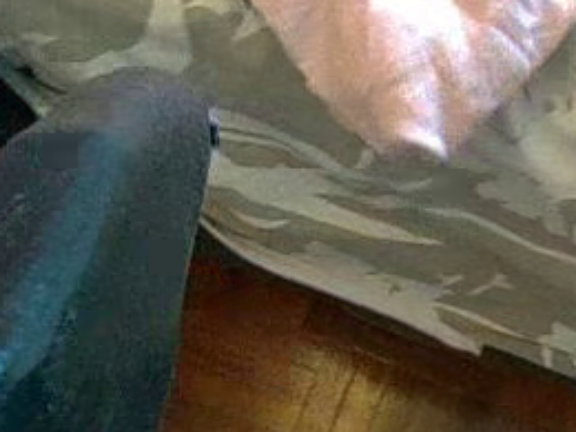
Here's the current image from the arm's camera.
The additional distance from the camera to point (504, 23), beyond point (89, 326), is 134 mm.
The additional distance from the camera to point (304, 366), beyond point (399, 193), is 349 mm.
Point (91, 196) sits 68 mm from the camera.
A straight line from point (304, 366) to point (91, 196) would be 591 mm long.
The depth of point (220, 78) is 280 mm.
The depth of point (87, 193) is 69 mm.
